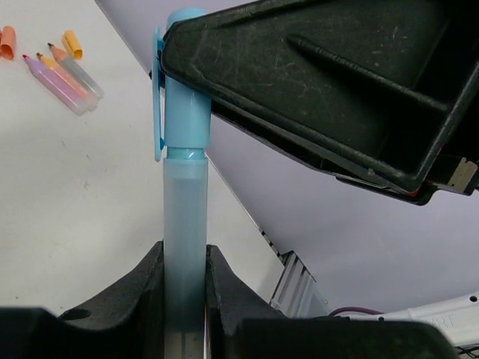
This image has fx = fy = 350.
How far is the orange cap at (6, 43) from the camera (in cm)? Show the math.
Actual span ≈ 4.3 cm
Edges: (6, 26), (6, 58)
Span in the image = 58 - 26 = 32 px
Depth = focal length · actual span / span in the image = 350 · 4.3 / 32 = 47.0 cm
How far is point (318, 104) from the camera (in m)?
0.100
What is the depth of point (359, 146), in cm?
10.3
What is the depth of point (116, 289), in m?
0.093
